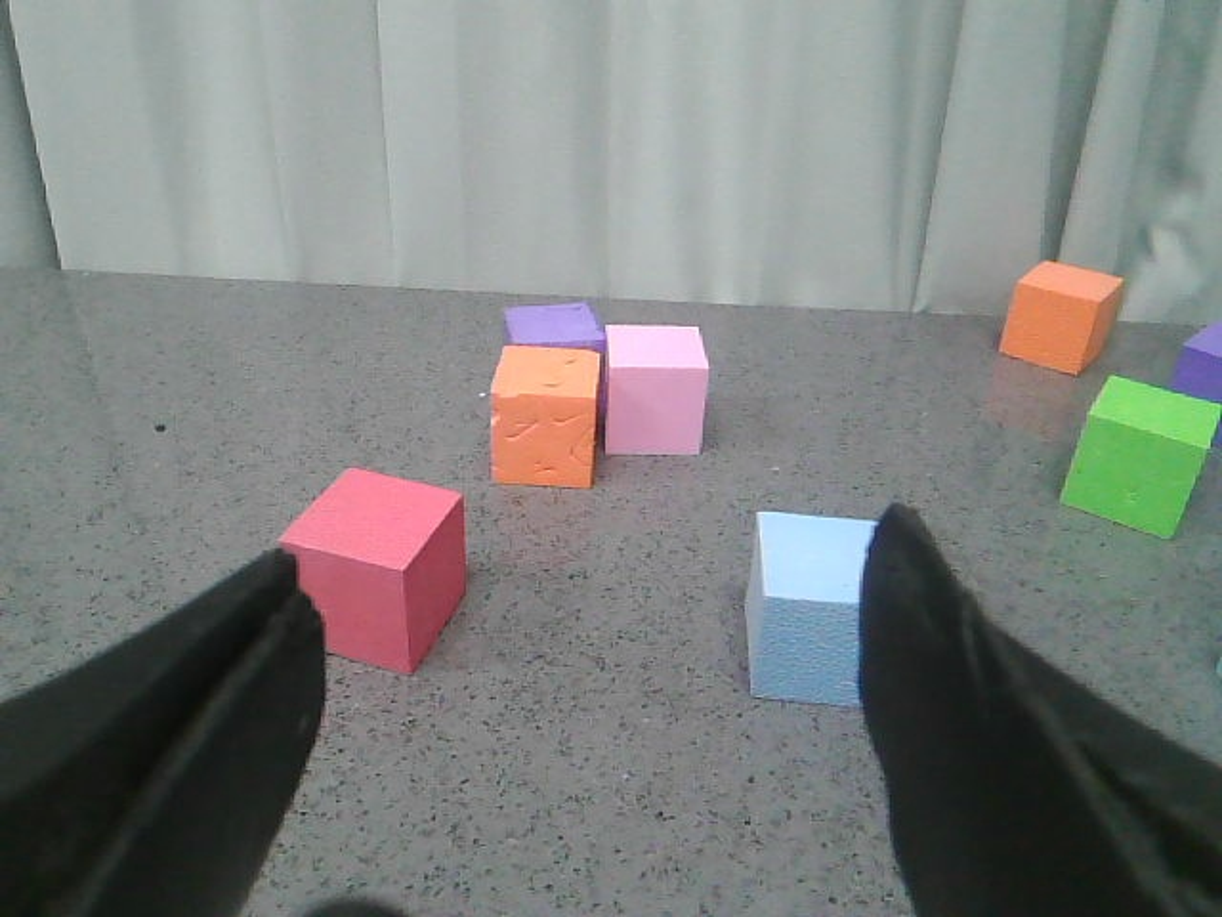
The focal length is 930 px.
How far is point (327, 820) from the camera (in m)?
0.358
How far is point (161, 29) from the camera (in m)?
0.723
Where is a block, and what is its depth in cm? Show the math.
Pixel: (379, 543)
Edge pixels: (351, 658), (393, 477)
Size in pixels = sqrt((393 - 351)**2 + (658 - 477)**2) = 186 px
Real size ~ 8.3 cm
Distance from the camera = focal length * real size / size in pixels = 930 * 8.3 / 186 = 41.5 cm
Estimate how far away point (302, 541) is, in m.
0.403
